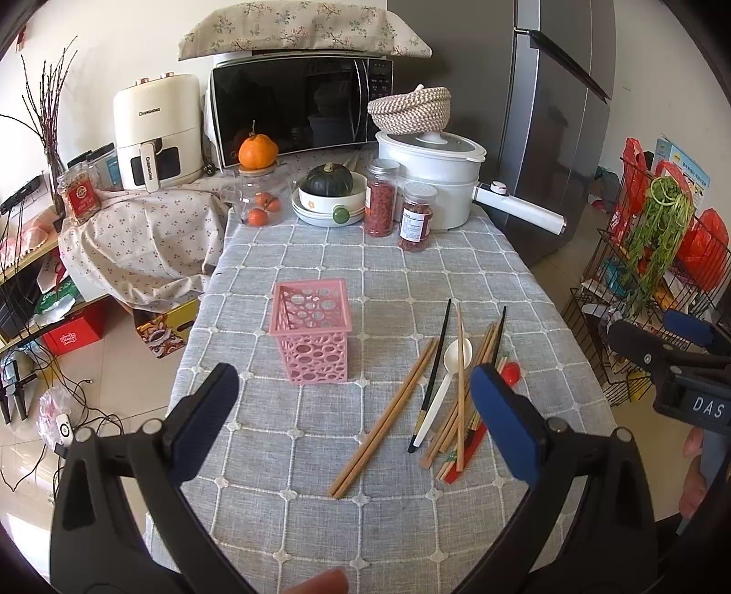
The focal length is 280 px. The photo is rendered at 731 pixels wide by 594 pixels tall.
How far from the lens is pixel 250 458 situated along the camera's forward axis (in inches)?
9.41

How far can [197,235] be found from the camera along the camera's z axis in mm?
603

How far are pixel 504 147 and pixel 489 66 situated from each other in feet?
0.739

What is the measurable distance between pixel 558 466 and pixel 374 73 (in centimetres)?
76.2

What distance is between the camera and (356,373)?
32.6 centimetres

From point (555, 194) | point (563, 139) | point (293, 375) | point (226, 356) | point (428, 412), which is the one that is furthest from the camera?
point (555, 194)

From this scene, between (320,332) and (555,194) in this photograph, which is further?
(555,194)

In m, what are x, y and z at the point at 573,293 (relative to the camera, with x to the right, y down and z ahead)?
(0.577, 0.016, 0.572)

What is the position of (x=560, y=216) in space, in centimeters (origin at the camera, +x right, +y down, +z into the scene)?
(41.4, -14.1, 43.7)

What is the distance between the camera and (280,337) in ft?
0.831

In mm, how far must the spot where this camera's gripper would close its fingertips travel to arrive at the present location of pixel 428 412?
192

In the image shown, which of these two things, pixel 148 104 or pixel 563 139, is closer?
pixel 148 104

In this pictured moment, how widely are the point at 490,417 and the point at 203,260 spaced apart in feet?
2.416

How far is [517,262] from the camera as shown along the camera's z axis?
19.18 inches

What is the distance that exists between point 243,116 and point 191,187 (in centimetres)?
20.8

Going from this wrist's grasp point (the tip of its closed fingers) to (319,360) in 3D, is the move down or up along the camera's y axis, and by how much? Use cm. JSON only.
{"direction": "down", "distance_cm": 4.1}

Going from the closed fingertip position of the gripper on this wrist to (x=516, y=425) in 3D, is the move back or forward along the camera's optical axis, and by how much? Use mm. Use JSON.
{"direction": "back", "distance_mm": 61}

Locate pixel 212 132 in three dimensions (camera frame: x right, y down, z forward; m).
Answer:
(-0.313, -0.345, 0.501)

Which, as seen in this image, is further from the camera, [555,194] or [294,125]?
[555,194]

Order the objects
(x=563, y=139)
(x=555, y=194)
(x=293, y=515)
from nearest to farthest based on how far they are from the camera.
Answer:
1. (x=293, y=515)
2. (x=563, y=139)
3. (x=555, y=194)

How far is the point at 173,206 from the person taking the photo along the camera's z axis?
0.535m

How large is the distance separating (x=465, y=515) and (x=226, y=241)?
0.625 metres

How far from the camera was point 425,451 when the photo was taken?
24.8 centimetres

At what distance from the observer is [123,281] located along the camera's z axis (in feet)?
1.752

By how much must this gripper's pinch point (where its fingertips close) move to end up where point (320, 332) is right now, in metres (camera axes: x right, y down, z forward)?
(-0.029, 0.006, 0.121)

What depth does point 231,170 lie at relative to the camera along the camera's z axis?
60.3cm

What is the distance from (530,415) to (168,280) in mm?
764
